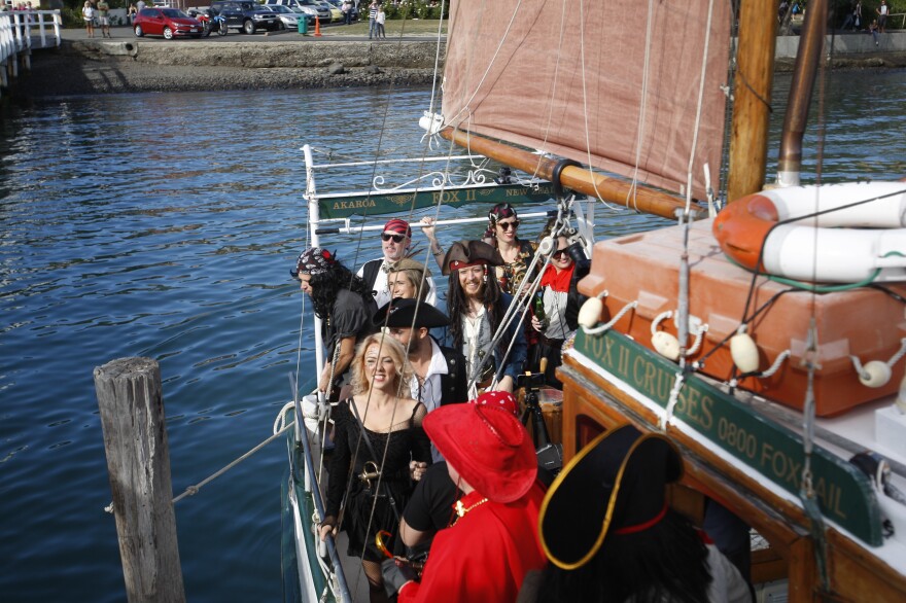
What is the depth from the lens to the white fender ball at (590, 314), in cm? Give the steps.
Opposite edges: (591, 297), (591, 328)
True span across the view ≈ 11.1 cm
Apparent span = 328 - 297 = 31 px
Focal length ≈ 900 px
Distance = focal length · true span / apparent span = 900 · 11.1 / 31 = 322.3 cm
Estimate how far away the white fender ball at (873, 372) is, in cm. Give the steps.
Opposite edges: (858, 373), (892, 373)
True span across the view ≈ 9.2 cm
Apparent span = 892 - 858 = 34 px
Distance = focal length · true span / apparent span = 900 · 9.2 / 34 = 243.5 cm
